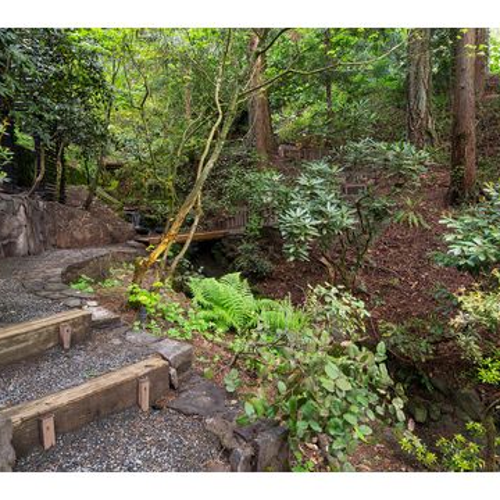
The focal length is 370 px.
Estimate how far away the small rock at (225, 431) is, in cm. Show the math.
Edge pixels: (210, 417), (238, 447)
Actual size ≈ 21.2 cm
Size in pixels = √((238 - 210)² + (447 - 417)²) = 41 px
Depth = focal length · actual size / size in pixels = 370 · 21.2 / 41 = 191.3 cm
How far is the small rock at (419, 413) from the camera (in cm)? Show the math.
Edge pixels: (418, 400), (418, 423)
Actual size ≈ 22.0 cm
Size in pixels = 423 - 400 = 23 px
Depth = focal length · actual size / size in pixels = 370 · 22.0 / 23 = 353.9 cm
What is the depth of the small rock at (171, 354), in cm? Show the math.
Edge pixels: (161, 340), (190, 368)
Actual size ≈ 26.4 cm
Size in pixels = √((190 - 161)² + (368 - 340)²) = 40 px
Depth = focal length · actual size / size in pixels = 370 · 26.4 / 40 = 244.2 cm
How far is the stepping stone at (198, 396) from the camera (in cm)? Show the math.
Edge pixels: (173, 398), (228, 407)
Actual size ≈ 33.2 cm
Size in pixels = √((228 - 173)² + (407 - 398)²) = 56 px
Depth = focal length · actual size / size in pixels = 370 · 33.2 / 56 = 219.4 cm
